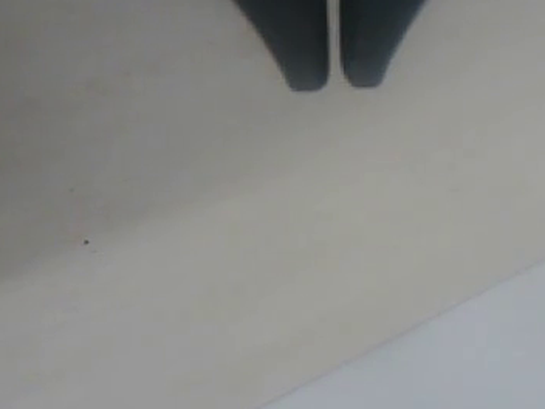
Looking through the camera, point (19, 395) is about 449 mm away.
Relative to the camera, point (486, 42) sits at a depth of 410 mm.
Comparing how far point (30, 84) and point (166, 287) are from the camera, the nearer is point (30, 84).
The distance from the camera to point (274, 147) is 394 mm.
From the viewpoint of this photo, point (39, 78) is 306 mm away.
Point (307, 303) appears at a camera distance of 527 mm.
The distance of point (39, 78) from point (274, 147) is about 127 mm.
